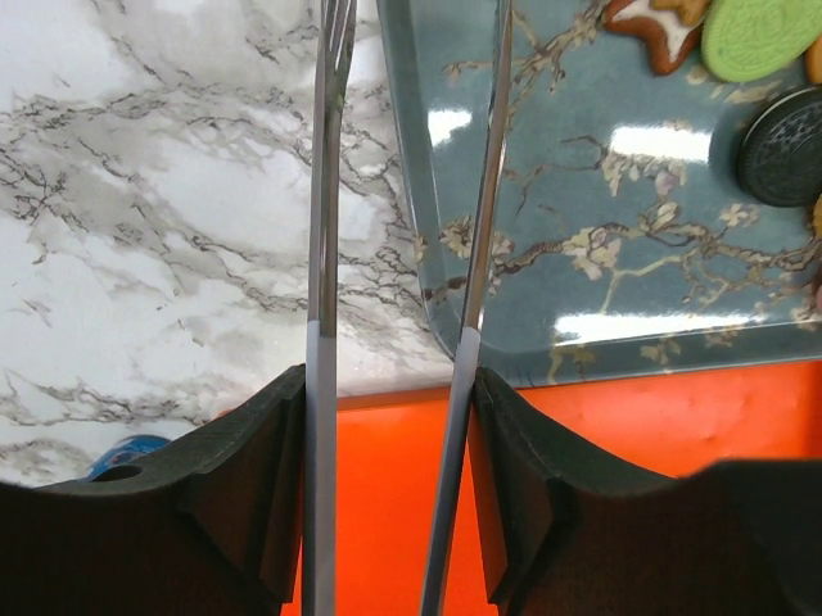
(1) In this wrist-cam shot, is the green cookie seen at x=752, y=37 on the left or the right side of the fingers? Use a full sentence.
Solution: Horizontally, the green cookie seen at x=752, y=37 is offset from the gripper to the right.
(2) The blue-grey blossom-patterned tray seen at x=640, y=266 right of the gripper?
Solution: yes
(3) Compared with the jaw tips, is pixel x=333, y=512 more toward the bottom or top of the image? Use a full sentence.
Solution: Pixel x=333, y=512 is nearer the bottom of the image than the jaw tips.
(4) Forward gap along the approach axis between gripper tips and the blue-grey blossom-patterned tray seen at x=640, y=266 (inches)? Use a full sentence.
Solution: The remaining forward travel before the fingers are even with the blue-grey blossom-patterned tray seen at x=640, y=266 is 3.2 inches.
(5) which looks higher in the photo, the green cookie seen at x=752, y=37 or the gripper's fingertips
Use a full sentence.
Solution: The green cookie seen at x=752, y=37 is higher in the photo.
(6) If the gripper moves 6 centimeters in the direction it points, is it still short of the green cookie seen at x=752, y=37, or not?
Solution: yes
